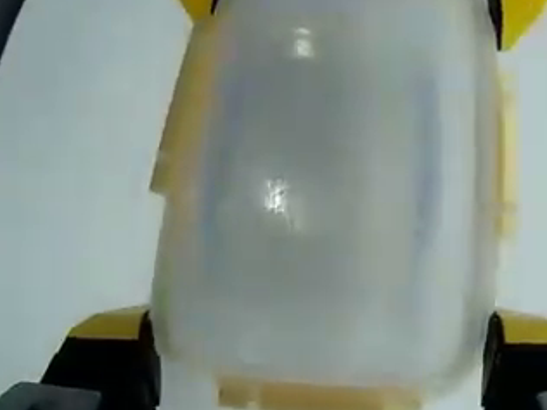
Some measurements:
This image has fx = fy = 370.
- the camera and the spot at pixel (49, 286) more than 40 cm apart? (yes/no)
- No.
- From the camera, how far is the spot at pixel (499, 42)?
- About 11.4 cm.
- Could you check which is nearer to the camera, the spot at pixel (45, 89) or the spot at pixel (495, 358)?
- The spot at pixel (495, 358), I think.
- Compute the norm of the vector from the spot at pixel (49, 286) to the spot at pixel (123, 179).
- Just about 7.7 cm.
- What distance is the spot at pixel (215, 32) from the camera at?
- Around 11.5 cm.
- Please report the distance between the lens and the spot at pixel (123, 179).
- Roughly 18.1 cm.
